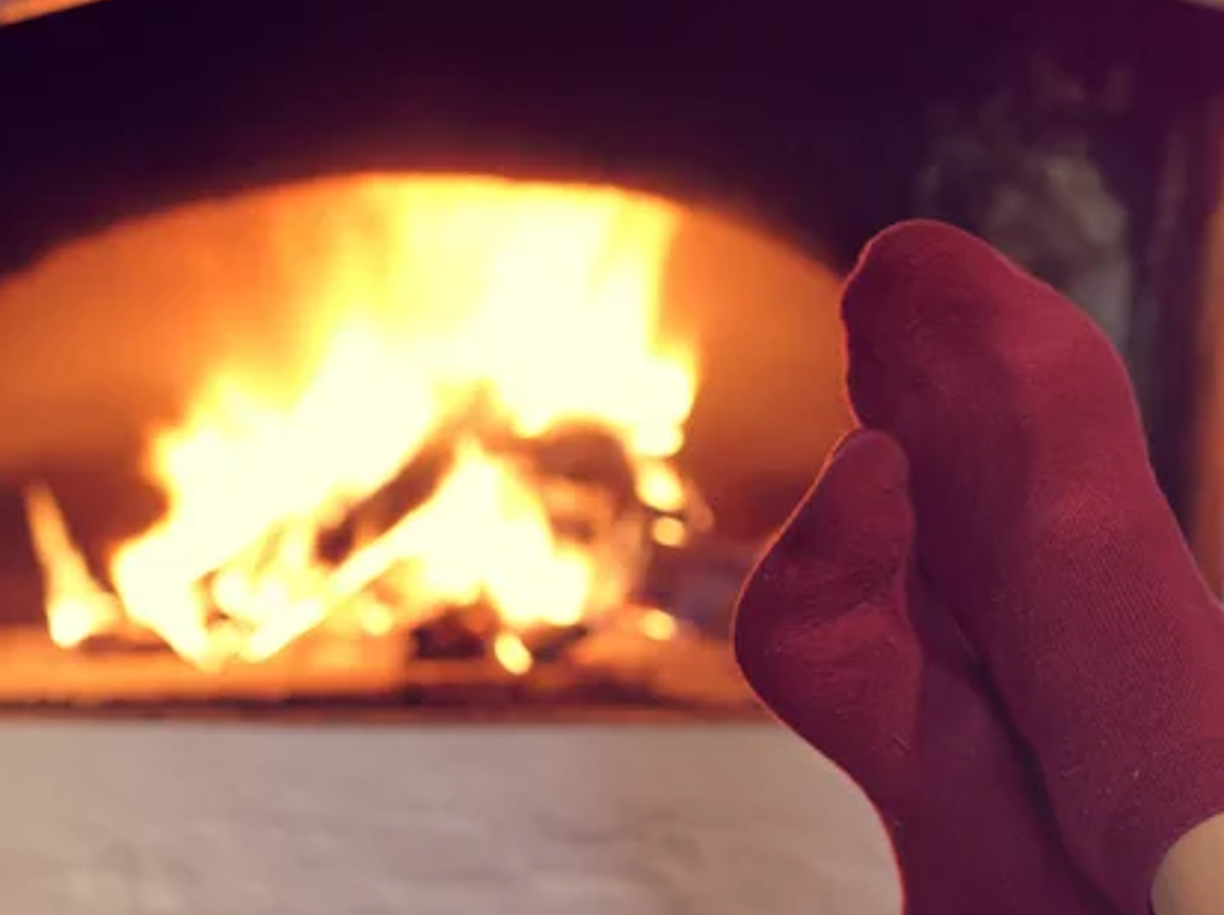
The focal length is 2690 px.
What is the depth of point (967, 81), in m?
0.988
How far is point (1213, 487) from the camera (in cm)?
98.6
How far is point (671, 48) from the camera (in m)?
0.998
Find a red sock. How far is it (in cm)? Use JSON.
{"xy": [1071, 561], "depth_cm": 83.8}
